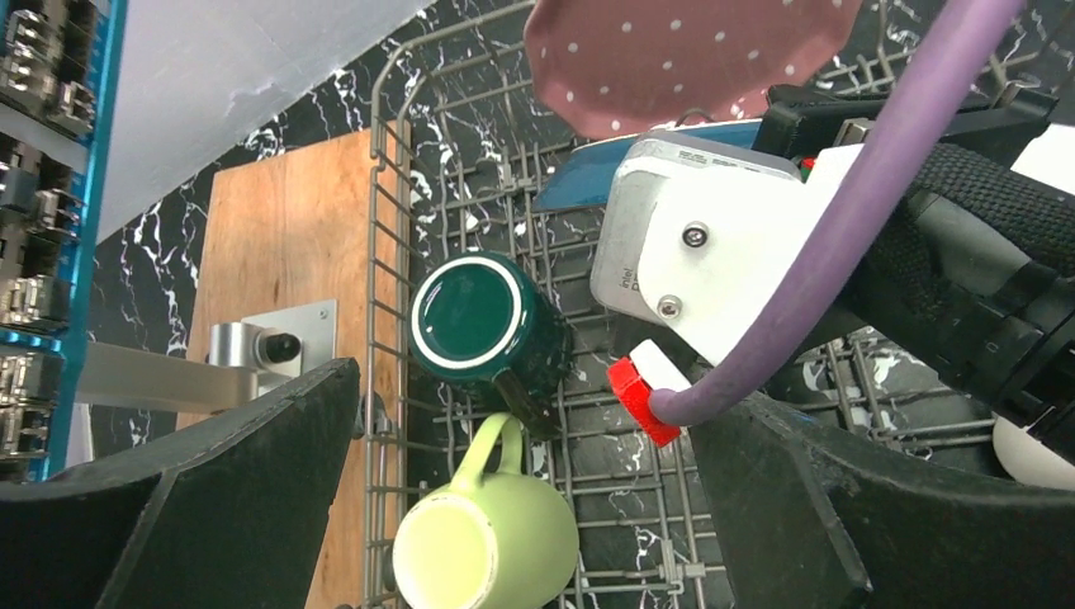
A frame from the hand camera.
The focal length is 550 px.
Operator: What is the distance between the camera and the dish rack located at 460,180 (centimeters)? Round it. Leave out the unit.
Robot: 47
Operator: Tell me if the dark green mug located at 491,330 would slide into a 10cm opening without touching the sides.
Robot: yes
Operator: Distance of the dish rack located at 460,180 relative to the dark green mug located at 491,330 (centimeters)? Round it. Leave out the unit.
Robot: 20
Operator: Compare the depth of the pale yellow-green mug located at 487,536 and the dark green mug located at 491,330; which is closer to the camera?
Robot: pale yellow-green mug
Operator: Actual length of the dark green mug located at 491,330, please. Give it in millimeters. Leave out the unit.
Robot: 112
